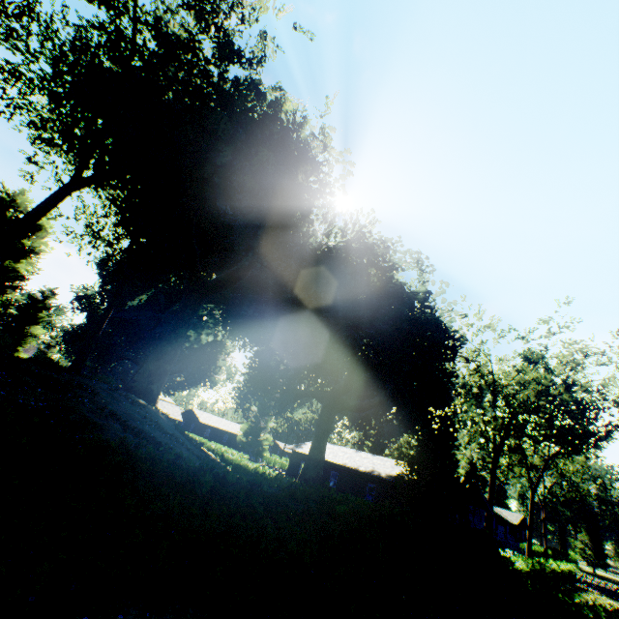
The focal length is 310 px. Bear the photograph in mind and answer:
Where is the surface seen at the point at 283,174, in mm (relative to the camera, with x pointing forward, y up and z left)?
(20531, 8950, 1700)

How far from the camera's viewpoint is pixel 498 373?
37.7m

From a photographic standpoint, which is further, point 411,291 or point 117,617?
point 411,291

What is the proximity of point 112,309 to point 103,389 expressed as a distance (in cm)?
1180

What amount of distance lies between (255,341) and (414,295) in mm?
16718

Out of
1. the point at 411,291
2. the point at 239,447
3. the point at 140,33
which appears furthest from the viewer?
the point at 239,447

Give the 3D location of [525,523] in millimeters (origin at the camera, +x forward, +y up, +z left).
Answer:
(72438, -50140, -50593)

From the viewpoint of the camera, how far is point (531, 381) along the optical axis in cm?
3491

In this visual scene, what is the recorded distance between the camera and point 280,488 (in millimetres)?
6957

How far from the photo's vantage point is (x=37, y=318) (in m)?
46.3

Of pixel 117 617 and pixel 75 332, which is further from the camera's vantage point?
pixel 75 332

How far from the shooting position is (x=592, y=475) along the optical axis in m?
73.1

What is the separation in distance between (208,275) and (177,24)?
21329 millimetres

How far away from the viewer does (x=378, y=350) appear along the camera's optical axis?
26641 millimetres

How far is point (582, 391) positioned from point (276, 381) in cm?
3312

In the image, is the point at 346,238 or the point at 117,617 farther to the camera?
the point at 346,238

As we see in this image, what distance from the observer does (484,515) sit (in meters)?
32.9

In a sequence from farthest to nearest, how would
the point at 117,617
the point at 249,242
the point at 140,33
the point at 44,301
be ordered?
the point at 44,301
the point at 249,242
the point at 140,33
the point at 117,617

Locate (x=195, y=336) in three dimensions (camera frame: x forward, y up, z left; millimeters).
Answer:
(35594, -3059, 13070)

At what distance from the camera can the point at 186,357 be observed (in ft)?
160

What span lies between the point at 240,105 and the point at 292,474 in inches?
1549

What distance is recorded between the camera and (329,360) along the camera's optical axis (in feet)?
94.2

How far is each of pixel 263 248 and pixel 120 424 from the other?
1351 cm
